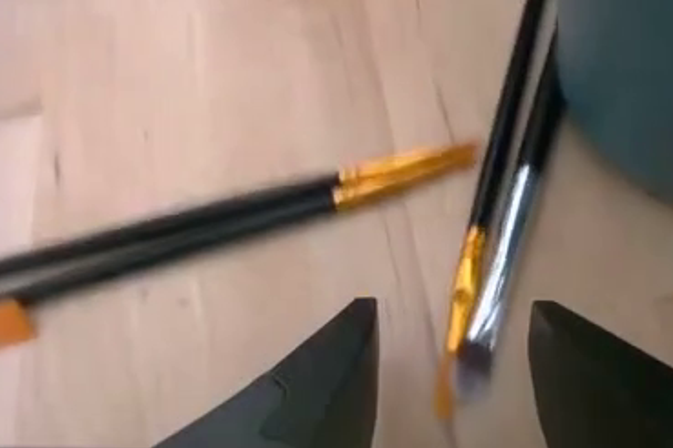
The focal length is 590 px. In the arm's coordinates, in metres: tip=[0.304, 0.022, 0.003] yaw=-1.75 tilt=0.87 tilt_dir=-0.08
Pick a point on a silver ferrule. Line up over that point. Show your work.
Silver ferrule: at (482, 332)
Going straight down, the gripper lands at: (467, 376)
Offset right in the image ≈ 0.003 m
Offset up in the image ≈ 0.009 m
Image right, in the arm's axes = (cos(yaw), sin(yaw)) = (cos(-1.75), sin(-1.75)) = (-0.178, -0.984)
Image up, in the arm's axes = (-sin(yaw), cos(yaw)) = (0.984, -0.178)
Move = offset right · image right + offset up · image up = 0.003 · (-0.178, -0.984) + 0.009 · (0.984, -0.178) = (0.008, -0.005) m
New position = tip + move = (0.304, 0.022) + (0.008, -0.005) = (0.312, 0.017) m
Distance to move = √(0.008² + (-0.005)²) = 0.009 m
Already lined up (within 0.02 m)? 0.009 < 0.02, so yes
